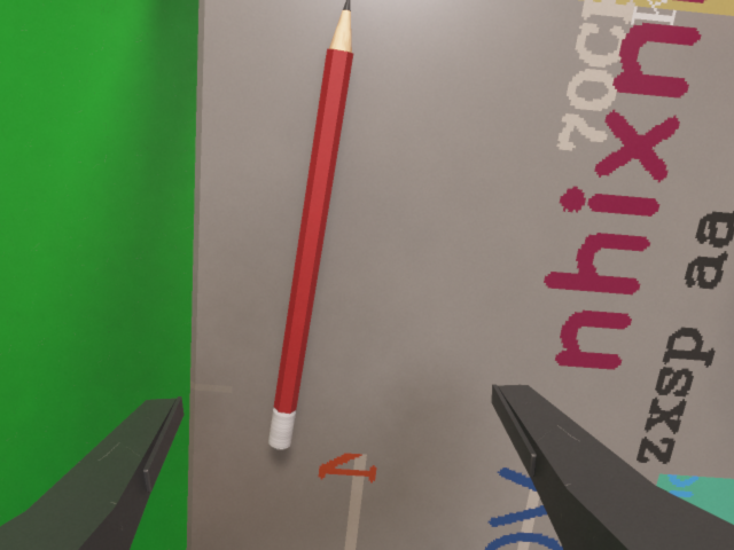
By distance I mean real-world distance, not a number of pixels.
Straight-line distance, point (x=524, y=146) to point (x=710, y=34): 5.7 cm.
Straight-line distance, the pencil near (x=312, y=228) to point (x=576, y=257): 8.1 cm.
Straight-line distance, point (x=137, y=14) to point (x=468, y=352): 83.3 cm.
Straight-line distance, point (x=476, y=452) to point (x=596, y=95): 11.8 cm.
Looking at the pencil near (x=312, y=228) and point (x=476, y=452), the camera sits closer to the pencil near (x=312, y=228).
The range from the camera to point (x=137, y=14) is 83.3 cm.
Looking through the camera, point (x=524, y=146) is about 17.5 cm away.
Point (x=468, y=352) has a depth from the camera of 19.3 cm.
